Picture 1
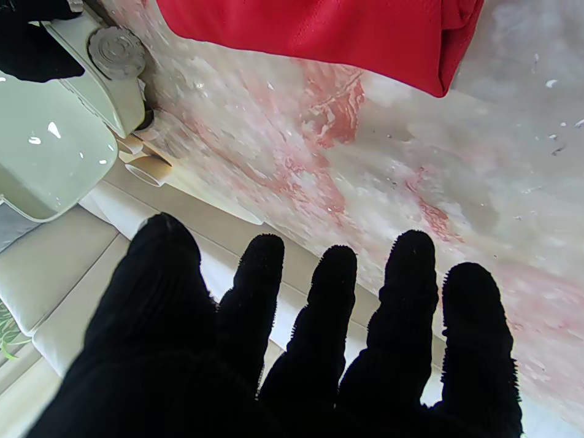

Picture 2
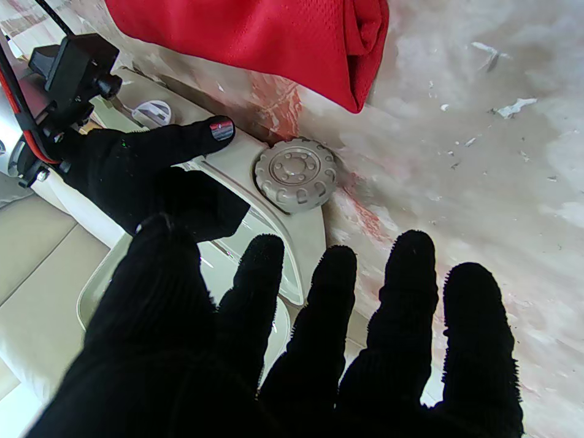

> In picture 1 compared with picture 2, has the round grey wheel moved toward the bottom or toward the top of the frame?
Toward the top.
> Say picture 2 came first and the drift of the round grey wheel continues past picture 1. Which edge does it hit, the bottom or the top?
The top.
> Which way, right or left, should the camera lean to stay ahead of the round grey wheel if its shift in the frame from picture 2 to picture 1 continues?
Left.
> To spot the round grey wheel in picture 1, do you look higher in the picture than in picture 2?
Yes.
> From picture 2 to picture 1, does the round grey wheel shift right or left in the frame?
Left.
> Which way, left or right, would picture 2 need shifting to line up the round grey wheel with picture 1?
Left.
